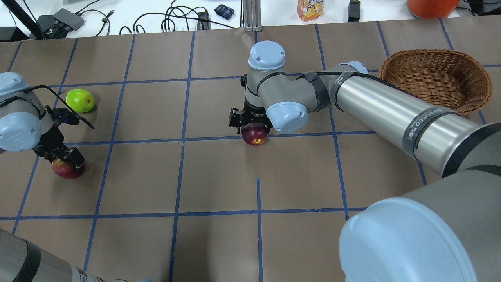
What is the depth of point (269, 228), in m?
0.766
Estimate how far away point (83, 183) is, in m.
0.854
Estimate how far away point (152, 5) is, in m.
1.282
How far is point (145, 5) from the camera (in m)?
1.287
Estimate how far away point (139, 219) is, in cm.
79.7
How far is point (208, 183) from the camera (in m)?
0.830
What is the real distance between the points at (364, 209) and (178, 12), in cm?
111.0
